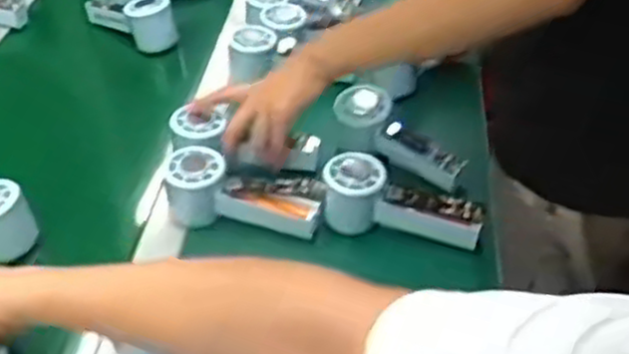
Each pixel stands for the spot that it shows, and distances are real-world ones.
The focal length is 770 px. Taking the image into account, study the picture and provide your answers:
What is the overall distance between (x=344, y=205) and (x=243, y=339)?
0.939 ft

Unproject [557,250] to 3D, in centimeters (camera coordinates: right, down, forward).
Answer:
(27.4, 8.3, 86.3)

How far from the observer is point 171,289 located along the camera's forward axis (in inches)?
18.91

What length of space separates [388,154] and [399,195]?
0.326 feet

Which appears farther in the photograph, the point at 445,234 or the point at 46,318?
the point at 445,234

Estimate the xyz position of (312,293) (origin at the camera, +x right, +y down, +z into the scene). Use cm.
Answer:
(-0.1, 6.6, 44.0)

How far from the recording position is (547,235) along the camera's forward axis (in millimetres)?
861

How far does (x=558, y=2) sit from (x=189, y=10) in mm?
661

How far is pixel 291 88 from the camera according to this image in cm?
73.5

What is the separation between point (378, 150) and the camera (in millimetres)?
803

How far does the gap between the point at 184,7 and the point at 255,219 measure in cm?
50.8

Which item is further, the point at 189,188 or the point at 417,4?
the point at 189,188

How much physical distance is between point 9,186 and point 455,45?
43.0cm

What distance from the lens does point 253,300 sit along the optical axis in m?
0.447

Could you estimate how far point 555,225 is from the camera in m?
0.844

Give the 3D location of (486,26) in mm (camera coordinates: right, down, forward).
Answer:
(143, -125, 631)

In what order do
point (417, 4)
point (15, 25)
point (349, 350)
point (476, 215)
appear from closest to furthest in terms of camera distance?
point (349, 350) → point (417, 4) → point (476, 215) → point (15, 25)

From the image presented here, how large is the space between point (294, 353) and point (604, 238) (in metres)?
0.538

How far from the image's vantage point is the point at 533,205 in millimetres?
844

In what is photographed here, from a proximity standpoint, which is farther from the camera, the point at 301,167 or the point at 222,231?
the point at 301,167

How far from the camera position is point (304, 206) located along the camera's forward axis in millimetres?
733

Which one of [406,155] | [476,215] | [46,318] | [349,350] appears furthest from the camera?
[406,155]

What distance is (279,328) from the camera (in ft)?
1.430
